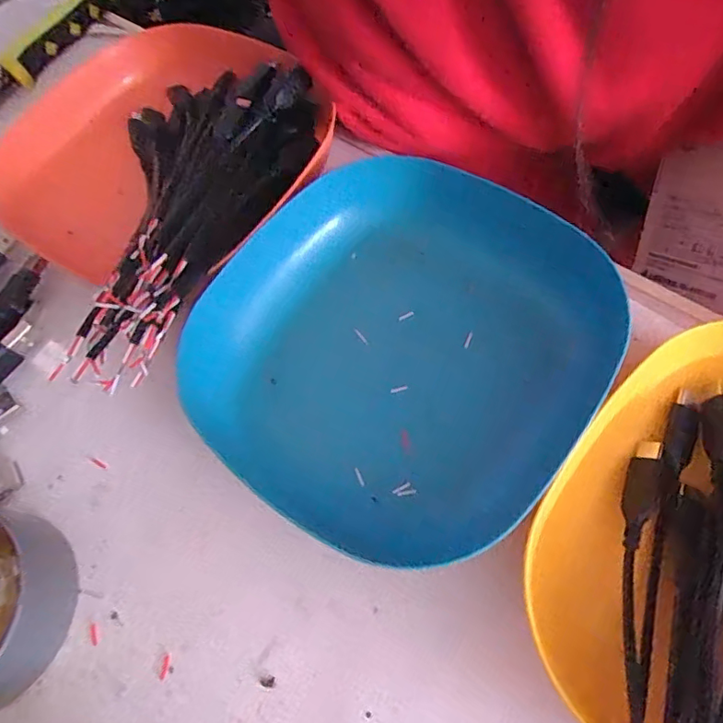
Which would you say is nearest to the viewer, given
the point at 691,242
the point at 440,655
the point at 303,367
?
the point at 440,655

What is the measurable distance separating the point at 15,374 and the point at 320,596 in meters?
0.160

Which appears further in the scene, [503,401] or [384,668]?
[503,401]

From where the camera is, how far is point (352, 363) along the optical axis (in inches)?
8.34

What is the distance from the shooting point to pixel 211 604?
7.22 inches

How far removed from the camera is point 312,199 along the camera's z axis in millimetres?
214

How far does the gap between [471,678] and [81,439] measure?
16.8 cm

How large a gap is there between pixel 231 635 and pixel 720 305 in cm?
23.0

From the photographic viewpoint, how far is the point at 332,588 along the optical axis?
0.179 m

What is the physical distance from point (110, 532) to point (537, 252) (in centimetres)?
19.0

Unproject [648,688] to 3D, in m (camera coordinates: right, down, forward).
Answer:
(0.076, 0.086, 0.134)

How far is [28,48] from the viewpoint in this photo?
31.1 centimetres

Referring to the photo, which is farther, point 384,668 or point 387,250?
point 387,250

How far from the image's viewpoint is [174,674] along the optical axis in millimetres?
176

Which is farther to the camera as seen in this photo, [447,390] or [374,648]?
[447,390]

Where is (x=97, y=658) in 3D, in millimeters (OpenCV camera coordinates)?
(-87, 98, 181)

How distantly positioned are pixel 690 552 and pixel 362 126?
207 millimetres

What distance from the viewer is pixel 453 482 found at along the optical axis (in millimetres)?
181

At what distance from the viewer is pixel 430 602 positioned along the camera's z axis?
0.170 meters

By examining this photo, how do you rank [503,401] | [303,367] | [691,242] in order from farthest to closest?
[691,242]
[303,367]
[503,401]

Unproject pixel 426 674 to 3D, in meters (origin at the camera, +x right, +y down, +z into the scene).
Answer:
(0.021, 0.098, 0.164)

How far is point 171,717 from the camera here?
17.1 cm

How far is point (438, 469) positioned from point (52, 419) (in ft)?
0.515
